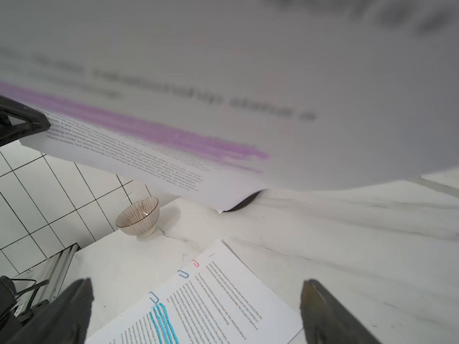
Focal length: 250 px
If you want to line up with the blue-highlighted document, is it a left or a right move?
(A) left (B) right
B
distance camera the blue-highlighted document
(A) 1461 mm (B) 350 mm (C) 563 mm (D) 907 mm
B
